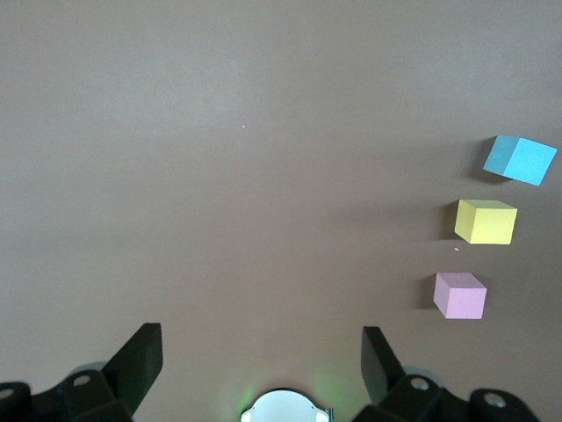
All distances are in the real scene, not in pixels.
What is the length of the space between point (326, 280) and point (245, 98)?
0.36 meters

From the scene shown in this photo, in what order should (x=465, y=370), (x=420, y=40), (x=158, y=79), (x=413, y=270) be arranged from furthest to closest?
(x=465, y=370) > (x=413, y=270) > (x=158, y=79) > (x=420, y=40)

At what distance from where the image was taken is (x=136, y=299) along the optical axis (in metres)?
0.67

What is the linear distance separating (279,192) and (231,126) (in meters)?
0.14

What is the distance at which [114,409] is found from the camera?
0.277ft

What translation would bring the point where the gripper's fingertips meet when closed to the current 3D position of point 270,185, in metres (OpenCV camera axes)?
(-0.012, -0.114, 0.434)

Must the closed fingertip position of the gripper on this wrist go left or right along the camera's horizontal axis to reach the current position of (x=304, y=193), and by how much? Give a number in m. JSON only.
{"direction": "right", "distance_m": 0.046}

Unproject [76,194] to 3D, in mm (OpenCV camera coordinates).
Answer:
(-382, -37, 623)

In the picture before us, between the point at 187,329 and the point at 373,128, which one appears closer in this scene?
the point at 373,128

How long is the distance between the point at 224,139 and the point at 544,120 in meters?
0.53

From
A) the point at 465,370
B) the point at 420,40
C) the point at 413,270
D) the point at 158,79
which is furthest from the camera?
the point at 465,370

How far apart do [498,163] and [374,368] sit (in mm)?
522

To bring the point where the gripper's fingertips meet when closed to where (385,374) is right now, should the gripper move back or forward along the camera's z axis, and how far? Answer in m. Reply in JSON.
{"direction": "back", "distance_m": 0.049}

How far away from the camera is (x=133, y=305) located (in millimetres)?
677

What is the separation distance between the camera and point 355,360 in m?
0.68

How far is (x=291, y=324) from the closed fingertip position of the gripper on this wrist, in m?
0.53

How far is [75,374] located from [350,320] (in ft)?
1.99

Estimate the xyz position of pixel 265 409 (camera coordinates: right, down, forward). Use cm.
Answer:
(-3.8, 40.2, 70.0)

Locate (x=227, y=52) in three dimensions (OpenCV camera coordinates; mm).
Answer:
(-90, -262, 546)

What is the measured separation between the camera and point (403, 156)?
0.57 meters

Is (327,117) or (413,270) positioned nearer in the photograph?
(327,117)

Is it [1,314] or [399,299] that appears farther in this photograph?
[1,314]

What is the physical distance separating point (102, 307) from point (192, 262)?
0.22 m

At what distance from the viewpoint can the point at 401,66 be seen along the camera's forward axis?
1.760ft

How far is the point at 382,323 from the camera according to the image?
655 millimetres

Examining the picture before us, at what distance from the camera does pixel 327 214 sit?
1.990ft

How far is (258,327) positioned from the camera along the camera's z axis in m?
0.67
